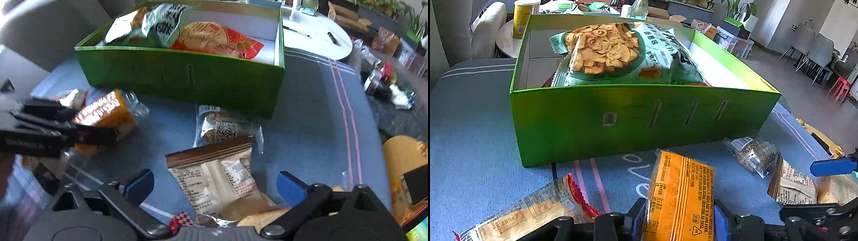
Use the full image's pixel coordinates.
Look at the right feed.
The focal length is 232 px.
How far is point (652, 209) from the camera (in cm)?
12.4
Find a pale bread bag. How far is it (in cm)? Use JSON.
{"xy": [838, 188], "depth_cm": 22.0}
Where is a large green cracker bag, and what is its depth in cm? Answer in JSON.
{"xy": [619, 52], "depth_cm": 16.1}
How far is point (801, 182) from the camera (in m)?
0.220
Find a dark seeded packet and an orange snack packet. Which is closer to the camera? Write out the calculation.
Dark seeded packet: pixel (754, 154), depth ≈ 22.9 cm
Orange snack packet: pixel (681, 200), depth ≈ 13.3 cm
Comparison: 13.3 < 22.9
Closer to the camera: orange snack packet
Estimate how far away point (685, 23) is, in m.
2.363
